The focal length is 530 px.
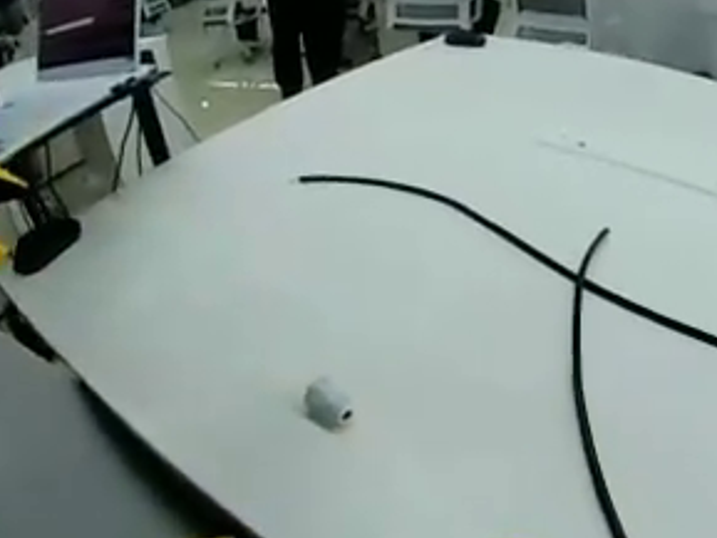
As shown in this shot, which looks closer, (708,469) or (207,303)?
(708,469)

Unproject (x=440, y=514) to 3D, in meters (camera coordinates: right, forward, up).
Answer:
(0.045, 0.262, -0.134)

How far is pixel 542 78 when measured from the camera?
87.4 cm

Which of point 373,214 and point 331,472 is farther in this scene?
point 373,214

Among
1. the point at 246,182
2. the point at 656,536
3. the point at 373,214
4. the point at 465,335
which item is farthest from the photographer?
the point at 246,182

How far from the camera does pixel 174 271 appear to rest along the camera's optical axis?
19.19 inches

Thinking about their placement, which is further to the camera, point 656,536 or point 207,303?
point 207,303

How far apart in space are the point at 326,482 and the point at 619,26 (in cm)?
141.4

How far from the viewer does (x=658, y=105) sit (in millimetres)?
747

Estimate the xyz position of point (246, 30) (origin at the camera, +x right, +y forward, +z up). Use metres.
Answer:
(-0.995, 4.274, 2.140)

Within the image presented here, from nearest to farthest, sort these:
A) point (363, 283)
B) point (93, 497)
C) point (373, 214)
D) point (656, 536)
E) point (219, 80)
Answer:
point (656, 536), point (93, 497), point (363, 283), point (373, 214), point (219, 80)

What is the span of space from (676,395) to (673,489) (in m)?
0.076

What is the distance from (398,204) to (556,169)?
19.8 cm

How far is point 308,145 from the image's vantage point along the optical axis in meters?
0.693

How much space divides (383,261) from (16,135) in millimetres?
475

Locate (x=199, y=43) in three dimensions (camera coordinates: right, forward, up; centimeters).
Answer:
(-152.6, 457.8, 220.2)

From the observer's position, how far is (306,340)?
38.9cm

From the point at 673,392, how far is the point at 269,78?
156.88 inches

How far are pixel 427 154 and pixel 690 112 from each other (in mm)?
492

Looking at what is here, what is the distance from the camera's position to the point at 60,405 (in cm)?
35.9

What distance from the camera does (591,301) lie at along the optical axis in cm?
38.6

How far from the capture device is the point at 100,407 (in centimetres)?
36.2

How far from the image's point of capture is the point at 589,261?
42.6cm
